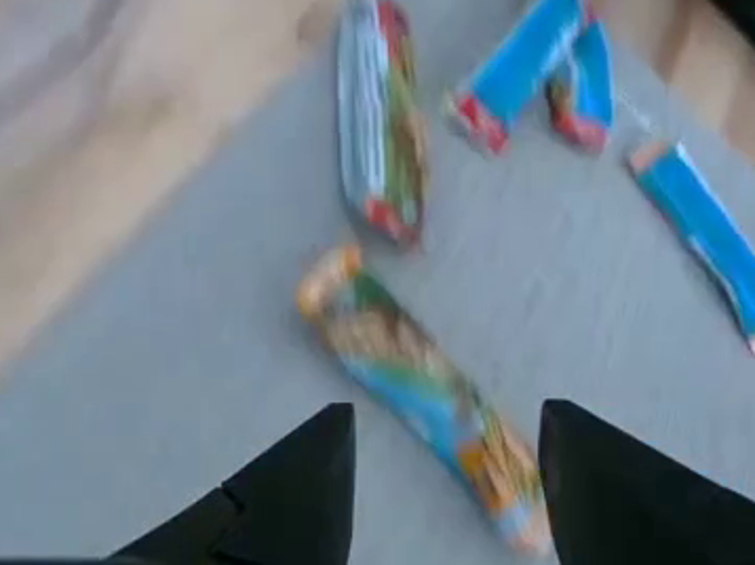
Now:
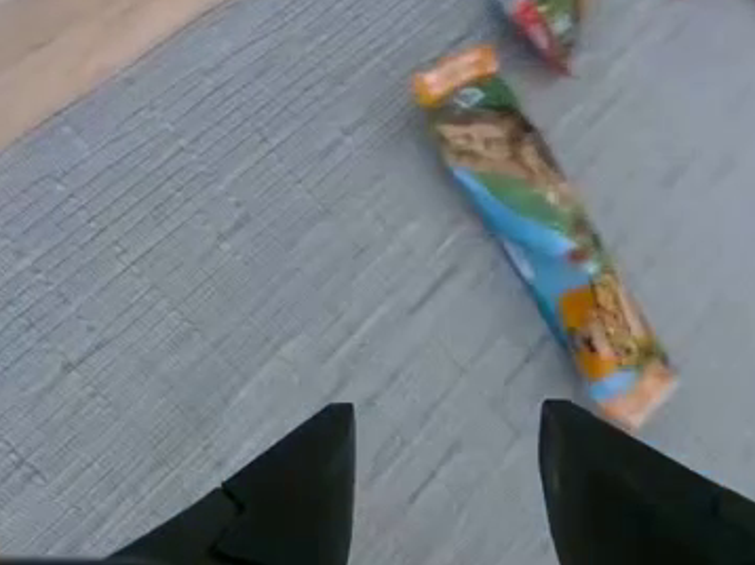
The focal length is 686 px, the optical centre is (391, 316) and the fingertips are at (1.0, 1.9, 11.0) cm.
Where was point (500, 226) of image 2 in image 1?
[396, 402]
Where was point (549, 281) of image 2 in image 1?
[447, 442]
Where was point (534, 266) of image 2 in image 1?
[431, 431]
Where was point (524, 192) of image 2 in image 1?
[408, 368]
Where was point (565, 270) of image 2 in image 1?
[457, 429]
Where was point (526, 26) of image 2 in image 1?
[380, 220]
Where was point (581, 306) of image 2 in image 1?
[476, 458]
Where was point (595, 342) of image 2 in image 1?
[495, 485]
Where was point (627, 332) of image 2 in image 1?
[518, 471]
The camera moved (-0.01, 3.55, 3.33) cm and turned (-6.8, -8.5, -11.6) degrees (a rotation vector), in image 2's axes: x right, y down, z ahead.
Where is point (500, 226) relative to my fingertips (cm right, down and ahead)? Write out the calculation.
Match in image 1: (396, 402)
Lens distortion: small
Corrected for the turn = (396, 402) rotated by (6.8, 8.5, 11.6) degrees = (488, 331)
Parallax in y = 331 - 226 = 105 px
Pixels from centre = 331 - 316 = 15 px
Depth = (focal length * move down - pixels from centre * move ahead) / parallax = (686 * 3.55 - 15 * 3.33) / 105 = (2435.3 - 49.95) / 105 = 2385.35 / 105 = 22.7 cm
Right of the camera = (x - centre x) * depth / focal length = (500 - 391) * 22.7 / 686 = 3.6 cm
Down from the camera = (y - centre y) * depth / focal length = (226 - 316) * 22.7 / 686 = -3.0 cm
From the fingertips = (right, down, depth) - fingertips = (3.6, -3.0, 22.7) - (1.0, 1.9, 11.0) = (2.6, -4.9, 11.7) cm
Between the fingers? no
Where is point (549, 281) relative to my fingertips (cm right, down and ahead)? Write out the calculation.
Match in image 1: (447, 442)
Lens distortion: small
Corrected for the turn = (447, 442) rotated by (6.8, 8.5, 11.6) degrees = (530, 380)
Parallax in y = 380 - 281 = 99 px
Pixels from centre = 380 - 316 = 64 px
Depth = (focal length * move down - pixels from centre * move ahead) / parallax = (686 * 3.55 - 64 * 3.33) / 99 = (2435.3 - 213.12) / 99 = 2222.18 / 99 = 22.4 cm
Right of the camera = (x - centre x) * depth / focal length = (549 - 391) * 22.4 / 686 = 5.2 cm
Down from the camera = (y - centre y) * depth / focal length = (281 - 316) * 22.4 / 686 = -1.1 cm
From the fingertips = (right, down, depth) - fingertips = (5.2, -1.1, 22.4) - (1.0, 1.9, 11.0) = (4.2, -3.0, 11.4) cm
Between the fingers? no
